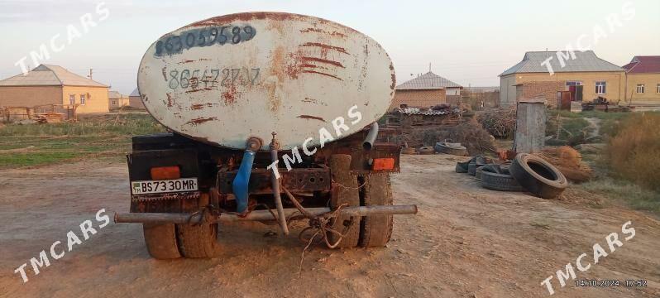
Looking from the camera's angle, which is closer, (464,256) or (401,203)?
(464,256)

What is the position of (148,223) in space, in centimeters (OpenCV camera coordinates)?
(-154, 63, 421)

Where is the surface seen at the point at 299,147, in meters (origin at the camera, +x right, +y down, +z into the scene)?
(-0.26, -0.01, 4.20)

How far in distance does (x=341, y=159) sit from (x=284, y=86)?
817mm

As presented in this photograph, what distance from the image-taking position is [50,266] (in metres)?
4.84

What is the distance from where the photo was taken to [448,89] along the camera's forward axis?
38.6 metres

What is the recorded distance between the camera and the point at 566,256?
5.16 meters

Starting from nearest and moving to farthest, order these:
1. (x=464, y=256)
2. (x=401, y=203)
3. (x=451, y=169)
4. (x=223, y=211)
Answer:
(x=223, y=211) → (x=464, y=256) → (x=401, y=203) → (x=451, y=169)

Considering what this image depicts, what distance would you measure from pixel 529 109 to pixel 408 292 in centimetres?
1133

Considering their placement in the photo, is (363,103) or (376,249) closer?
(363,103)

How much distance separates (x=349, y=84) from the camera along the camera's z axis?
13.9 feet

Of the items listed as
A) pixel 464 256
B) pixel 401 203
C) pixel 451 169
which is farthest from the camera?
pixel 451 169

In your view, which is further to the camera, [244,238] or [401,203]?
[401,203]

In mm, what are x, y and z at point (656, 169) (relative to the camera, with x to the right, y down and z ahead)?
(6390, 397, 9742)

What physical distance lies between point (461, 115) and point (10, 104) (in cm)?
5141

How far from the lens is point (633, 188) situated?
976 centimetres

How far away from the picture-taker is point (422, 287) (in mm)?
4125

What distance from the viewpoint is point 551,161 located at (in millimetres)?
11430

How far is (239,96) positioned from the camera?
409 centimetres

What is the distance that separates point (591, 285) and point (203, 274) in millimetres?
3397

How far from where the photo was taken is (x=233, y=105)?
4090mm

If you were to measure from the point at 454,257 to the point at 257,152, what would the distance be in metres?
2.27

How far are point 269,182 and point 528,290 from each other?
2313 millimetres
